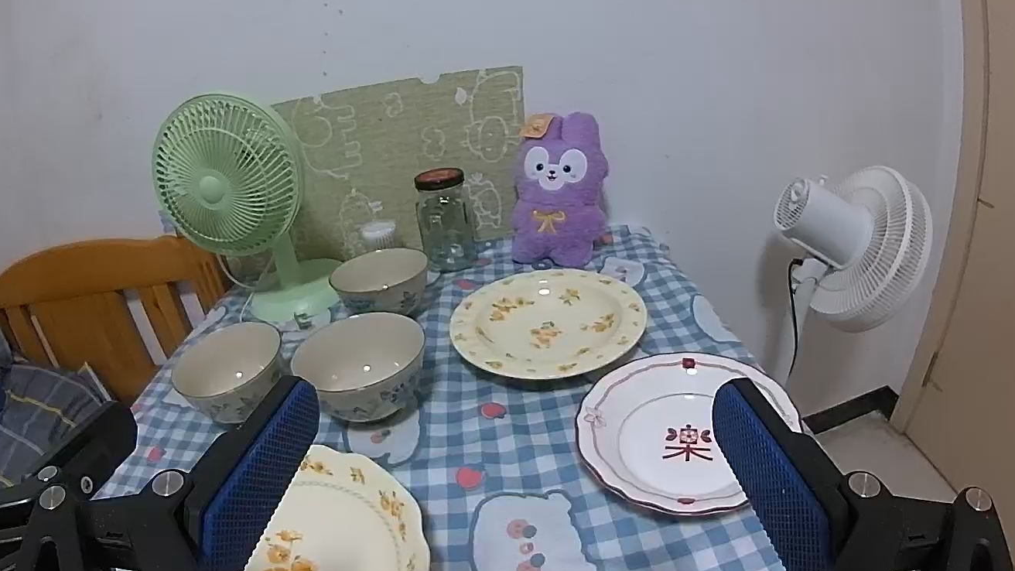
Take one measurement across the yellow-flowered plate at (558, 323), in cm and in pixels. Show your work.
Physical span ≈ 20.0 cm
Edge pixels: (451, 333), (646, 316)
Span in the image = √((646 - 451)² + (333 - 316)²) = 196 px
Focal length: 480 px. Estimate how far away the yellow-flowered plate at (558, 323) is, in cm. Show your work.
Distance = focal length × physical span / span in the image = 480 × 20.0 / 196 = 49.0 cm
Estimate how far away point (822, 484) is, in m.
0.06
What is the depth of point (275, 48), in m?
0.63
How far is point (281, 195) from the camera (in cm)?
52.0
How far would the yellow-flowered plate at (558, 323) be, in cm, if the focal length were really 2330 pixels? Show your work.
Distance = focal length × physical span / span in the image = 2330 × 20.0 / 196 = 237.8 cm
